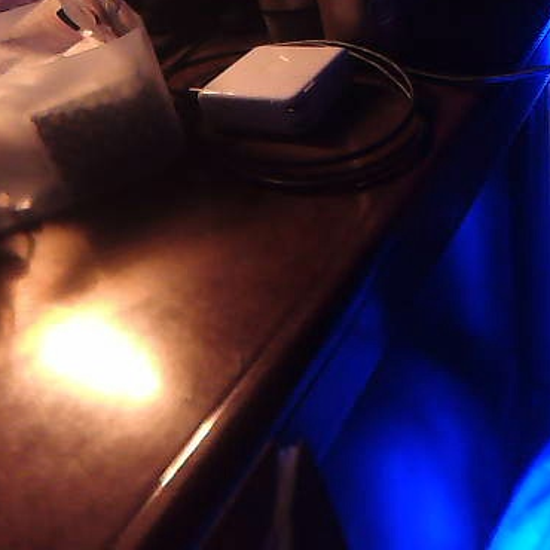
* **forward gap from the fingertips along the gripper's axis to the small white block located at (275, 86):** 33.4 cm.
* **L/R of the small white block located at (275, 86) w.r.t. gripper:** Left.
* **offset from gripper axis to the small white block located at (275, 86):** Left by 4.5 cm / down by 8.5 cm.
